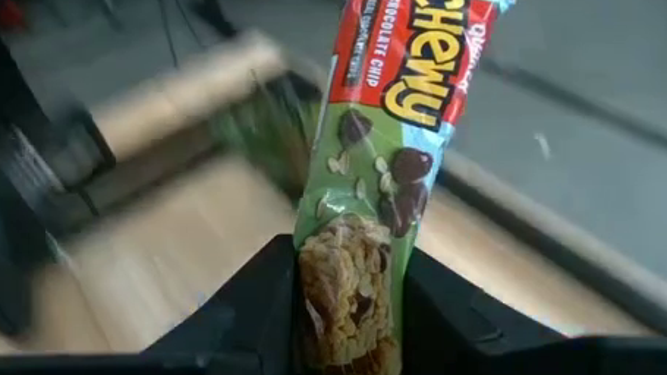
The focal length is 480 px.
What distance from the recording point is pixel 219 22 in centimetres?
250.9

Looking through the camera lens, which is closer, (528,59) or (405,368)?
(405,368)

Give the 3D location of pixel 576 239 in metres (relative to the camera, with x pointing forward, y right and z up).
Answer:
(0.396, 0.189, -0.040)

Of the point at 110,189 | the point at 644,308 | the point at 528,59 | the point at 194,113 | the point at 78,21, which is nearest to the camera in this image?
the point at 644,308

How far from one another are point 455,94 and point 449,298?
40 millimetres

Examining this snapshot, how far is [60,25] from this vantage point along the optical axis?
2675mm

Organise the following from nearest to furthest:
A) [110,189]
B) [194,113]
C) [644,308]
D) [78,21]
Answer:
[644,308]
[110,189]
[194,113]
[78,21]

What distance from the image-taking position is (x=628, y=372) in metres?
0.038

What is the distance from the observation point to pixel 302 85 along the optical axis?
56.7 cm

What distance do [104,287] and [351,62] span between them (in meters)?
0.377

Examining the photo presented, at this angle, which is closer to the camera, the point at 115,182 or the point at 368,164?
the point at 368,164

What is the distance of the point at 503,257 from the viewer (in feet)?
1.307

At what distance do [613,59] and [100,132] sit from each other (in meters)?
2.105

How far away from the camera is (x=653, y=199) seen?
152.5 centimetres

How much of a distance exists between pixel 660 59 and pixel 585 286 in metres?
2.056

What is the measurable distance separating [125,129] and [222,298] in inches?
20.06

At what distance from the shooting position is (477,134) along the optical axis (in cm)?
177.1

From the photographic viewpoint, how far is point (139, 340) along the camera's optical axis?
361 millimetres

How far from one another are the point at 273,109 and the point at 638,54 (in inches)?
83.99

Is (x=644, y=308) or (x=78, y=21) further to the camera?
(x=78, y=21)

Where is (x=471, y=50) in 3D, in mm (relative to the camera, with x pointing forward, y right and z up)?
(97, 27, 27)

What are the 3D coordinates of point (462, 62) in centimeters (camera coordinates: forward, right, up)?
(9.6, 2.5, 2.5)

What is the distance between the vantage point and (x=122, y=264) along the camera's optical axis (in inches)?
16.19
